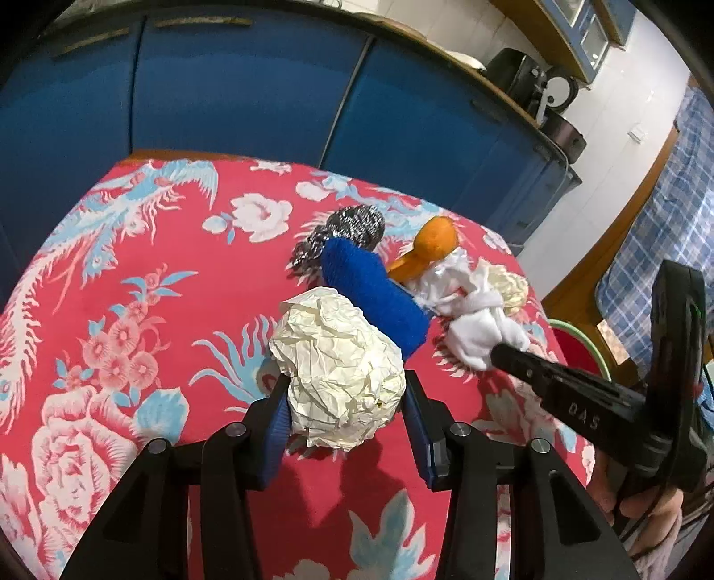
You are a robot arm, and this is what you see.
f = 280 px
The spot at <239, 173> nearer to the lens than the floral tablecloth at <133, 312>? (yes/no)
No

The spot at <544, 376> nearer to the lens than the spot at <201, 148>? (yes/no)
Yes

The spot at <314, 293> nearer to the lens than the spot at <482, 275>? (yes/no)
Yes

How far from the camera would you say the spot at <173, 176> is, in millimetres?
Around 225 mm.

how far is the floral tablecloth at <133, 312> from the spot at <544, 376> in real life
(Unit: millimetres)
Just about 248 mm.

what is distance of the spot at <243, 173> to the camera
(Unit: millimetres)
Approximately 263 mm.

